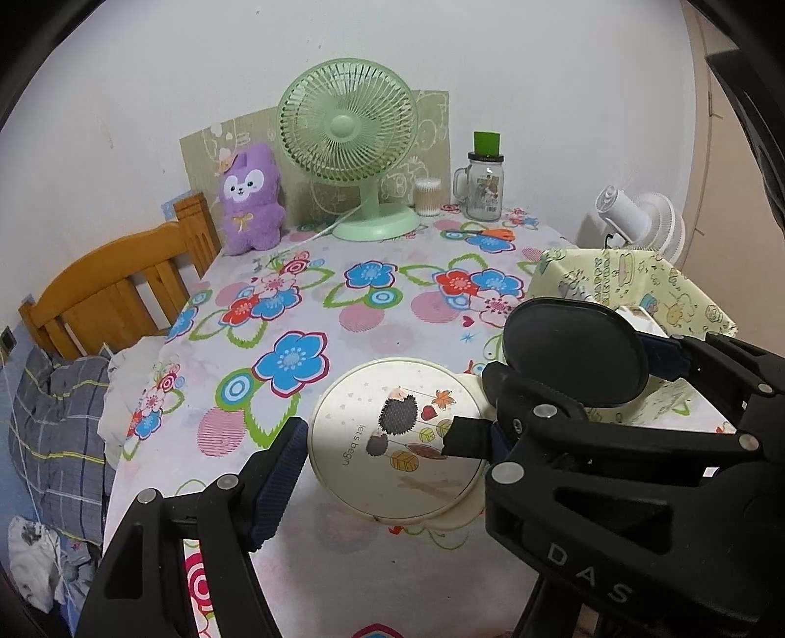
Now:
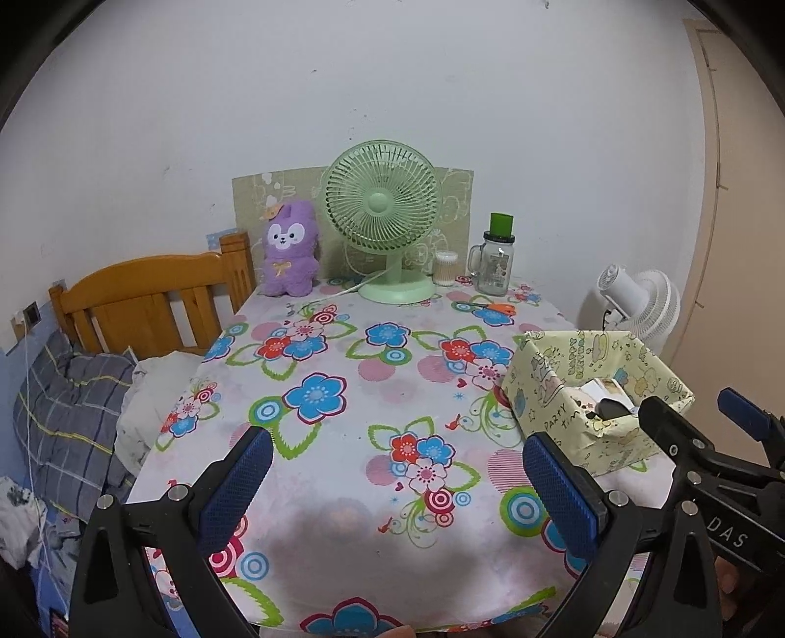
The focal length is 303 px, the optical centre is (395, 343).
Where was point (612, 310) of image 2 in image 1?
[614, 234]
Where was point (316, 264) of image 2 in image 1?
[281, 210]
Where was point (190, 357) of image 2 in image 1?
[156, 340]
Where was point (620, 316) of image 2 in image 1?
[623, 241]
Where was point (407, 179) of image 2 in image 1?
[373, 97]
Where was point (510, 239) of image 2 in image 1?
[499, 158]
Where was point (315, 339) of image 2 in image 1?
[286, 293]
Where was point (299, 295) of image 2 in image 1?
[266, 247]
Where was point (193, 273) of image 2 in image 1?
[152, 249]
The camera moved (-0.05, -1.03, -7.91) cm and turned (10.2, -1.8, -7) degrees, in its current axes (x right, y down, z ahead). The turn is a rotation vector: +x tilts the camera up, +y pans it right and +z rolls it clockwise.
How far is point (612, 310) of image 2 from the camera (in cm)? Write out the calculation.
In image 1: (614, 234)
Lens distortion: too large to triangulate
Estimated depth ≈ 71.9 cm
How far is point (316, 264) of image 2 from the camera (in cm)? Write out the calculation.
In image 1: (281, 210)
Lens distortion: too large to triangulate
Estimated depth ≈ 65.1 cm
